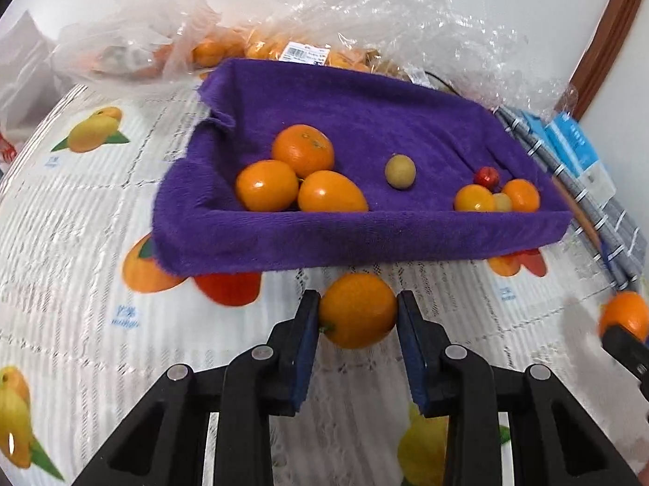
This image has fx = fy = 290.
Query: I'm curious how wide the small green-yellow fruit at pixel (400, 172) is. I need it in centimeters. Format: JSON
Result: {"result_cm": 2.4}
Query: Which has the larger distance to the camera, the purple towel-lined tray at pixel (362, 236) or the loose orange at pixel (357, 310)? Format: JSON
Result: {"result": "purple towel-lined tray"}
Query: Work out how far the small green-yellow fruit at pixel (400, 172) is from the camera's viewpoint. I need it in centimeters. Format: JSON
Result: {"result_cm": 20.4}
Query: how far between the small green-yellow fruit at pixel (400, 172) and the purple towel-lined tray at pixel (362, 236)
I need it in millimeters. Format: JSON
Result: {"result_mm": 78}
